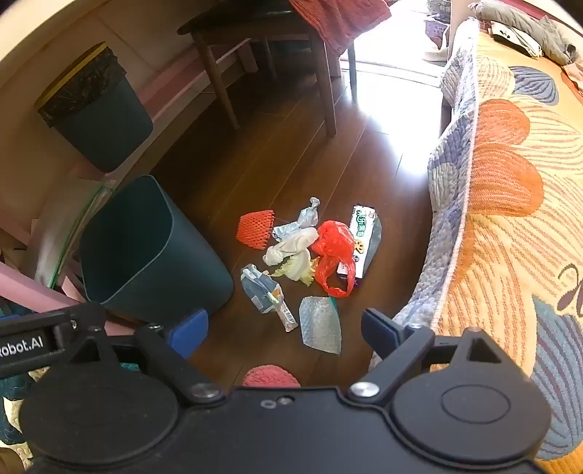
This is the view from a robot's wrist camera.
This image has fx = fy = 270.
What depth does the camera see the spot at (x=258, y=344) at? 55.0 centimeters
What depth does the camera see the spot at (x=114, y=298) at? 35.3 centimeters
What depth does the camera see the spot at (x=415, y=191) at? 62.2 centimeters
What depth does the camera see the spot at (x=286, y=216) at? 67.0 centimeters
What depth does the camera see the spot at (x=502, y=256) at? 16.4 centimeters
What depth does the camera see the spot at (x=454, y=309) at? 17.6 centimeters
